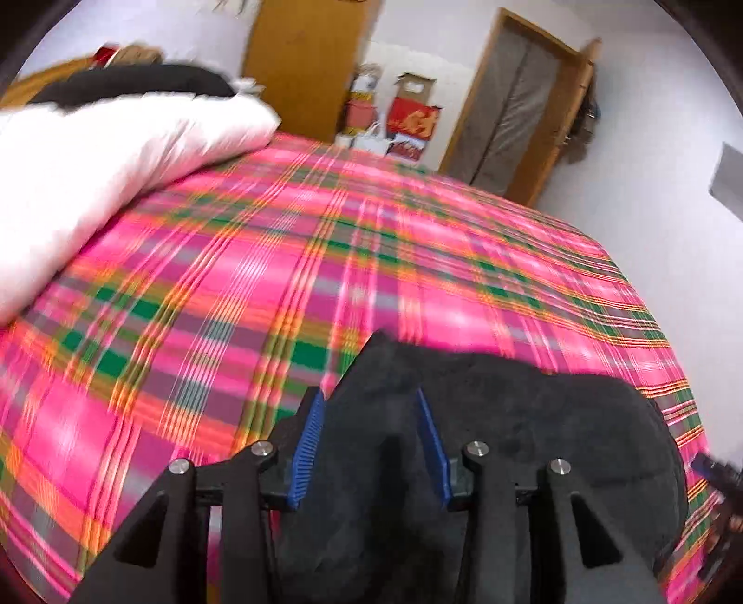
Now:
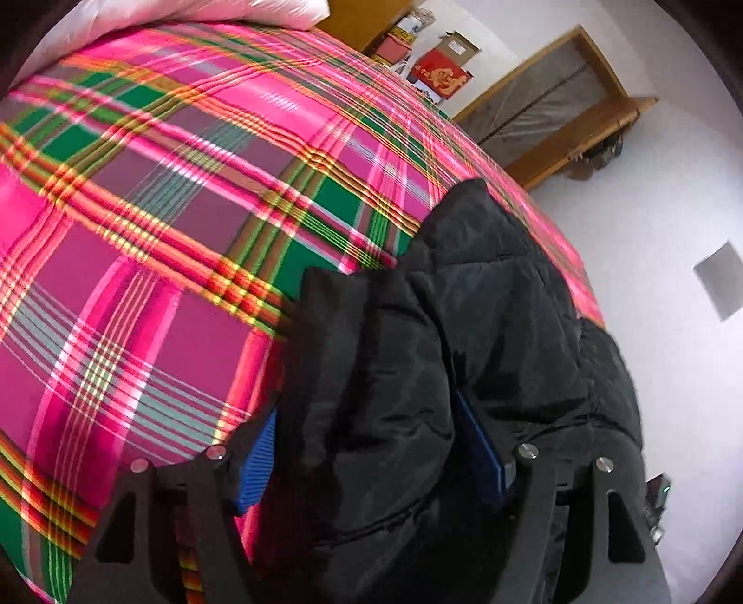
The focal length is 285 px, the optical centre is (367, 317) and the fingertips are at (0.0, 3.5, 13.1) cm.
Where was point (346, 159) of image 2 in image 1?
[313, 306]
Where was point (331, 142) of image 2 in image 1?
[298, 295]
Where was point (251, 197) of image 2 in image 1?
[244, 381]
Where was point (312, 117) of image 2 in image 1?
[279, 274]
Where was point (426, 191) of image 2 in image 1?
[397, 294]
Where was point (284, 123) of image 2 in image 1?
[256, 296]
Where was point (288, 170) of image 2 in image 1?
[265, 346]
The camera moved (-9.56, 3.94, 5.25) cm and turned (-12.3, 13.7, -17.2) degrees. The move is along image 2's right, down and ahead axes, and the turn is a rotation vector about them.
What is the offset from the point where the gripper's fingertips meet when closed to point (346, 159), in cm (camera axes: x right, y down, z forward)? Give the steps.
Same point in image 1: (313, 306)
Lens distortion: large, but it mostly cancels out here
Without the rotation = (313, 306) rotated by (12.3, -13.7, 17.2) degrees = (251, 212)
Shift in x = 251 - 346 = -95 px
Pixels from centre = 251 - 367 = -116 px
Depth = (focal length × move right - pixels from centre × move ahead) / shift = (285 × (-9.56) - (-116) × 5.25) / (-95) = (-2724.6 - (-609)) / (-95) = -2115.6 / (-95) = 22.3 cm
Right of the camera ≈ -1.8 cm
Down from the camera ≈ -14.0 cm
Offset = (right, down, depth) - fingertips = (-1.8, -14.0, 22.3) - (0.0, 3.5, 13.1) = (-1.8, -17.5, 9.2) cm
Between the fingers? no
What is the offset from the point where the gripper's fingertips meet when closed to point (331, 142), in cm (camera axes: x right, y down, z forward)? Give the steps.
Same point in image 1: (298, 295)
Lens distortion: large, but it mostly cancels out here
Without the rotation = (298, 295) rotated by (12.3, -13.7, 17.2) degrees = (236, 193)
Shift in x = 236 - 331 = -95 px
Pixels from centre = 236 - 367 = -131 px
Depth = (focal length × move right - pixels from centre × move ahead) / shift = (285 × (-9.56) - (-131) × 5.25) / (-95) = (-2724.6 - (-687.75)) / (-95) = -2036.85 / (-95) = 21.4 cm
Right of the camera ≈ -3.1 cm
Down from the camera ≈ -15.3 cm
Offset = (right, down, depth) - fingertips = (-3.1, -15.3, 21.4) - (0.0, 3.5, 13.1) = (-3.1, -18.8, 8.3) cm
Between the fingers? no
